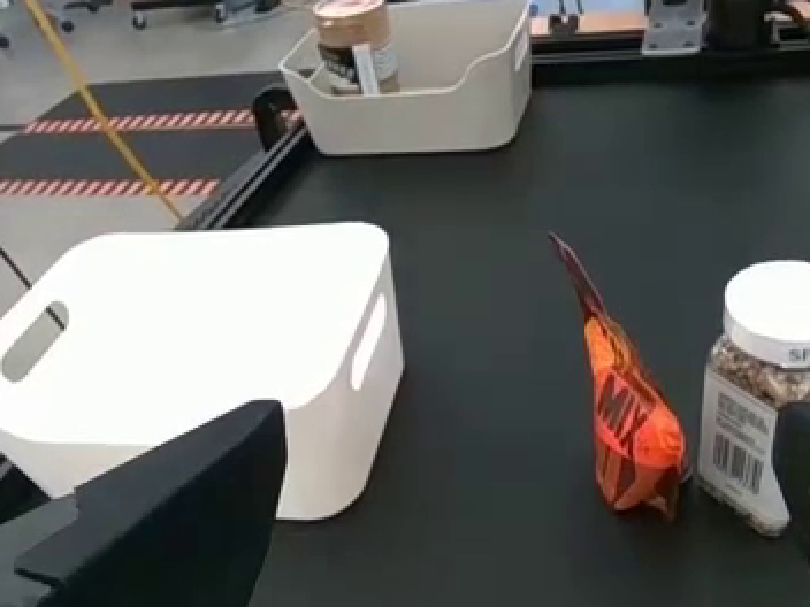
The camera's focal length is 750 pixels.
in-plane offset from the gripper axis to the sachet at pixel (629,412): Right: 0.06 m and down: 0.08 m.
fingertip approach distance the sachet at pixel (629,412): 0.17 m.
